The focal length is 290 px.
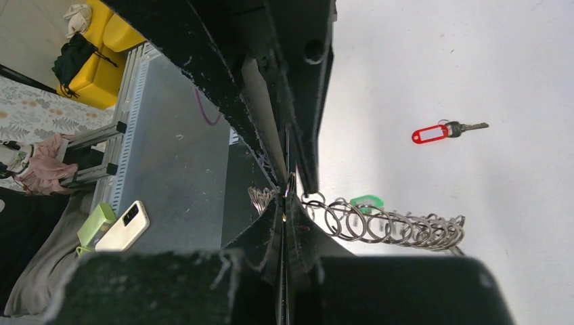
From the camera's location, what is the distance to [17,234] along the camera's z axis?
0.816 metres

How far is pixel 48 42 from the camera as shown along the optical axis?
216.5cm

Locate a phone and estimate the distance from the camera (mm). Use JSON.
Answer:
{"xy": [124, 225], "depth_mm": 662}

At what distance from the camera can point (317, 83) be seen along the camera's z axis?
0.368 ft

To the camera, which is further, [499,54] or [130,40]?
[130,40]

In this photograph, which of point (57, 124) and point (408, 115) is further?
point (57, 124)

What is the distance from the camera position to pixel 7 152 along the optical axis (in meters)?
0.823

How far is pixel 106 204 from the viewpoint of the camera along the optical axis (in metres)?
0.723

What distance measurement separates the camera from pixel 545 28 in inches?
15.50

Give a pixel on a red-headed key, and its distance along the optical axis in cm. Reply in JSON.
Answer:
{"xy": [444, 132], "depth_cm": 41.1}

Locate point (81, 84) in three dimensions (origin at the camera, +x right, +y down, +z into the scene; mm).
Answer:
(-1451, -569, 2036)

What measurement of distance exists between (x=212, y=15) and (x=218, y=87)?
0.084ft

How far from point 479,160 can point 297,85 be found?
14.43 inches

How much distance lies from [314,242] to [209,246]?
50.1cm

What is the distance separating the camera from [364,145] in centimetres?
46.3

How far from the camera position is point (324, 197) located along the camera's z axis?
1.523ft

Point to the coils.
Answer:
[396, 229]

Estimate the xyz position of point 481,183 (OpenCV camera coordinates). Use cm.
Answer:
(24.9, 2.3, 37.1)

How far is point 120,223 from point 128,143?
0.226 m

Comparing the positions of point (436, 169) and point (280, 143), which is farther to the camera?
point (436, 169)
